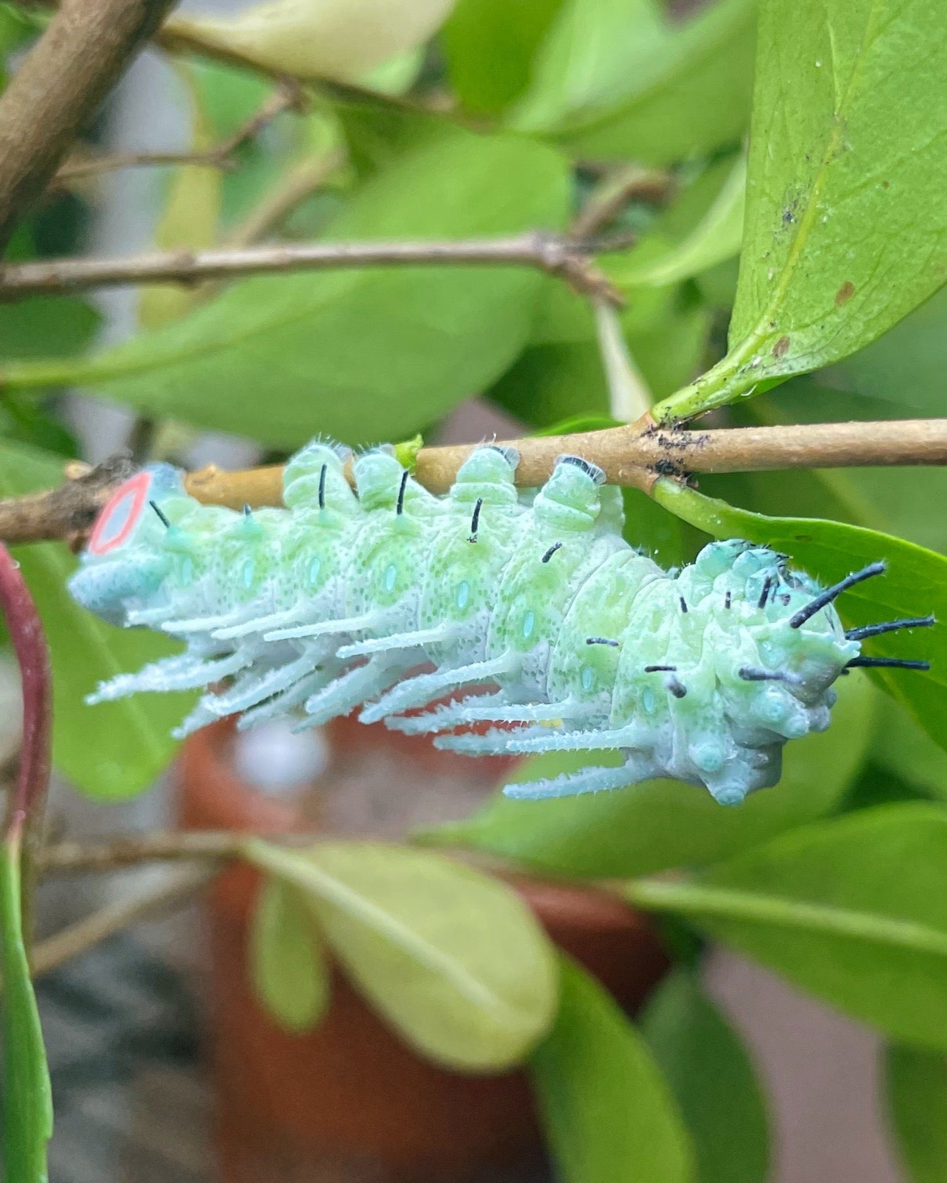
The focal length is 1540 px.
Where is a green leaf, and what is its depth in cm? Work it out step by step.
Location: (353, 315)
Opposite edges: (17, 381), (566, 206)
Span in the image = sqrt((566 - 17)^2 + (381 - 206)^2) = 576 px
Real span ≈ 6.8 cm
Depth = focal length * real span / span in the image = 1540 * 6.8 / 576 = 18.2 cm
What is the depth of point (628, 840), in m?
0.19
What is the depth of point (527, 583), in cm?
13.9
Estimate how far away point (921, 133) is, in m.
0.13
